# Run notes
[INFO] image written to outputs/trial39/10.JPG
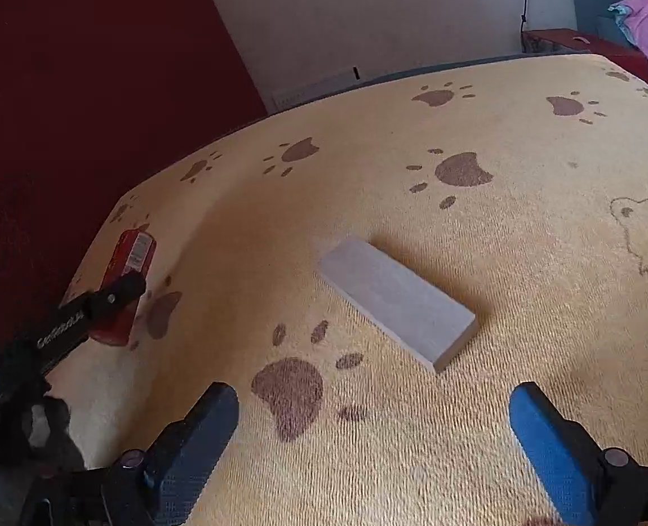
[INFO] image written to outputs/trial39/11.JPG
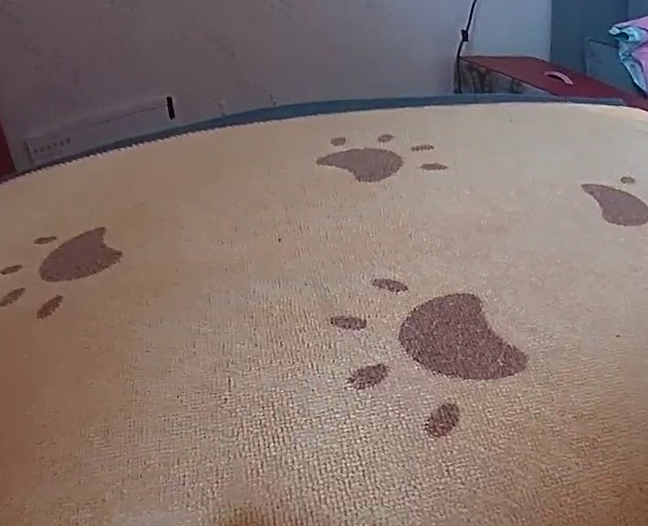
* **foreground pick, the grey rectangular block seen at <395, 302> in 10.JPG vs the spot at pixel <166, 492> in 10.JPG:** the spot at pixel <166, 492> in 10.JPG
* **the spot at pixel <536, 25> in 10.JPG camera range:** 108.3 centimetres
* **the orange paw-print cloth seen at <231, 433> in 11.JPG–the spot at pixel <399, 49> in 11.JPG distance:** 153.1 centimetres
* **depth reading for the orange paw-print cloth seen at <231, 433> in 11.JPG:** 15.2 centimetres
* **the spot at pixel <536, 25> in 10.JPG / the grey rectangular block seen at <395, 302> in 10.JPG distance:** 169.6 centimetres
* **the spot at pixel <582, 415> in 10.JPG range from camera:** 10.1 centimetres
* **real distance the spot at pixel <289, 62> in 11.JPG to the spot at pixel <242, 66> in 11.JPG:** 12.2 centimetres
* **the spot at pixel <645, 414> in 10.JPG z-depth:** 8.6 centimetres
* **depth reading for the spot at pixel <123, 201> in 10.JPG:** 51.3 centimetres
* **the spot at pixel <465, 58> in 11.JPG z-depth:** 143.7 centimetres
